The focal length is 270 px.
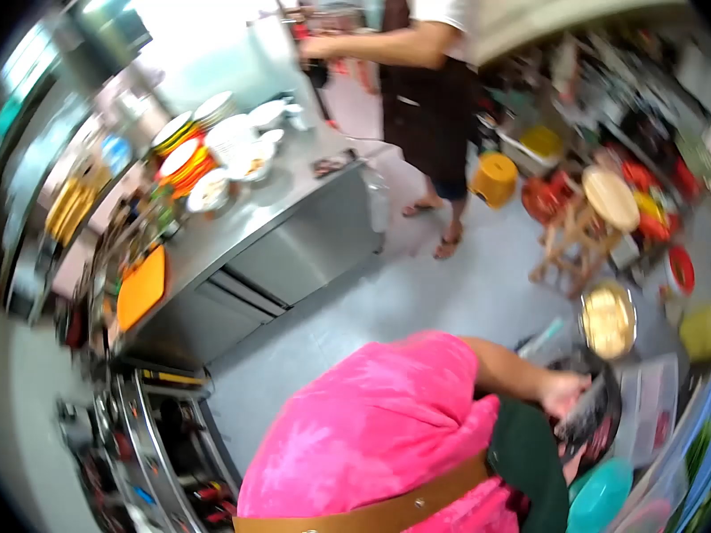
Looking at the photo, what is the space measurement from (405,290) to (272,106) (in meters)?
1.163

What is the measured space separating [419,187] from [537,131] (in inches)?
43.75

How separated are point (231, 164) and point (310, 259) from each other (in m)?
0.737

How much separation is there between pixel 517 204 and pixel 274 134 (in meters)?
1.417

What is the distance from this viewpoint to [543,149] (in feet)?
5.238

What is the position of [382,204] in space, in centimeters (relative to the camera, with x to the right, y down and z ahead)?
(11.4, -26.1, 112.6)

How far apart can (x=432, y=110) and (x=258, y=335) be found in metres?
1.422

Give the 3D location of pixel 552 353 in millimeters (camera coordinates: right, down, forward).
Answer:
(495, 219, 530)

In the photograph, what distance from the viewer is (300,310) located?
1.527m

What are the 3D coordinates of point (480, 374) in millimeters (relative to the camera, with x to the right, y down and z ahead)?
(162, 140, 309)

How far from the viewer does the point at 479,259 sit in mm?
1415

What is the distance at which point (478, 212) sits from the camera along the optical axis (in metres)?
1.471

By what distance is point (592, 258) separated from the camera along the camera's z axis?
97.3 cm

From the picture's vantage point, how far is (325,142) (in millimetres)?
1040

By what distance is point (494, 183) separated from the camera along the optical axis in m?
1.291

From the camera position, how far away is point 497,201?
139.1cm

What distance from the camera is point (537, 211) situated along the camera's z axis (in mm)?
1339

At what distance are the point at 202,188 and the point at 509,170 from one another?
4.895 ft
